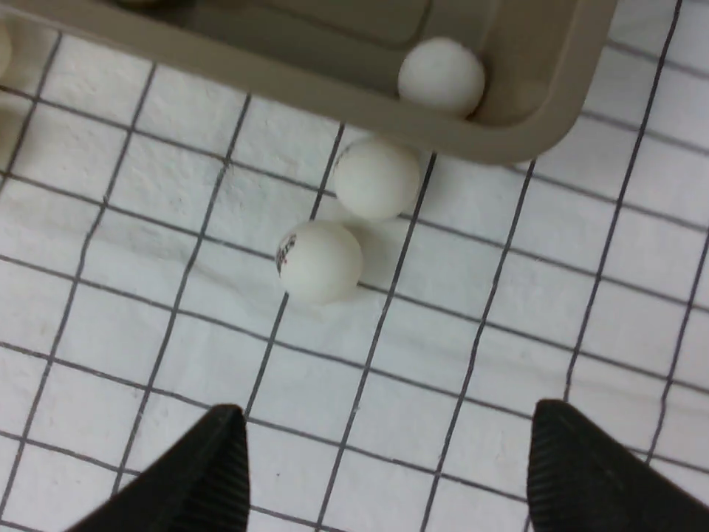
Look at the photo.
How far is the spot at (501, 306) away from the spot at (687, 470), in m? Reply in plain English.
The straight-line distance between the spot at (501, 306) and the spot at (687, 470) is 0.121m.
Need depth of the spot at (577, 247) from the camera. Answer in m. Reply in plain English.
The spot at (577, 247) is at a depth of 0.332m.
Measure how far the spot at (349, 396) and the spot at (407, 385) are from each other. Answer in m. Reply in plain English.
Straight-line distance, the spot at (349, 396) to the spot at (407, 385): 0.028m.
